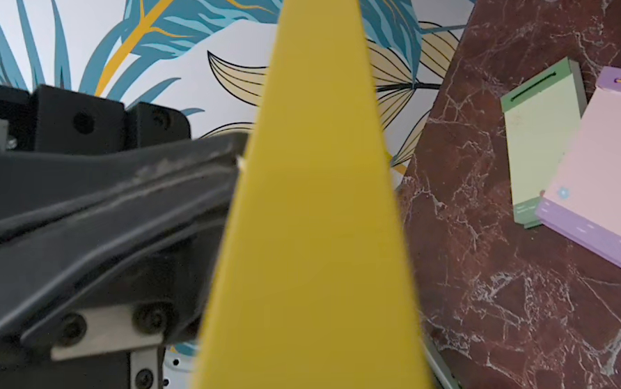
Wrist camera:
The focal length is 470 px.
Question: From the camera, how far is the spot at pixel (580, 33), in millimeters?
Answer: about 481 mm

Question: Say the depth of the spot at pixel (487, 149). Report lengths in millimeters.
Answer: about 578 mm

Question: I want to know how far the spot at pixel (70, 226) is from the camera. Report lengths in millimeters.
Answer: about 93 mm

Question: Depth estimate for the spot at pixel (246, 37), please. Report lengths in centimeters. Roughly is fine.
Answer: about 66 cm

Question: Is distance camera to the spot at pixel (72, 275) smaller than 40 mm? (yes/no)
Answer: no

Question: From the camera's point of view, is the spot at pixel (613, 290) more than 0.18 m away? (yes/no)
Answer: yes

